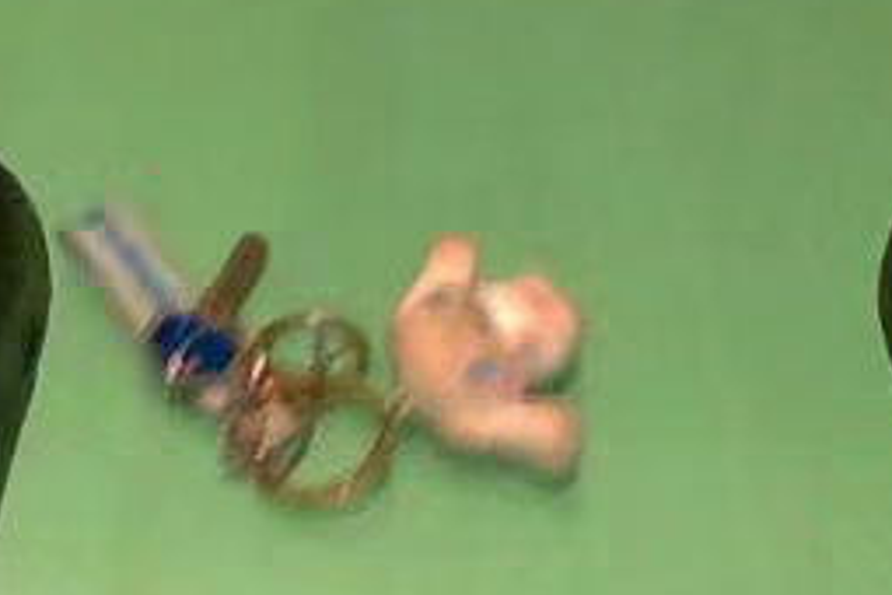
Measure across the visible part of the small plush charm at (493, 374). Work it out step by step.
Actual size ≈ 3.7 cm
Opposite edges: (456, 446), (544, 279)
Size in the image = √((544 - 456)² + (446 - 279)²) = 189 px
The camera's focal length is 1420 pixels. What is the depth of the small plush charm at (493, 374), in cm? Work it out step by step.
Depth = focal length × actual size / size in the image = 1420 × 3.7 / 189 = 27.8 cm
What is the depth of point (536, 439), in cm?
26.9
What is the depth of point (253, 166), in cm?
33.5
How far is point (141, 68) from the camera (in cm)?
36.1
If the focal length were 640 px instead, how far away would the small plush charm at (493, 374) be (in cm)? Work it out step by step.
Depth = focal length × actual size / size in the image = 640 × 3.7 / 189 = 12.5 cm
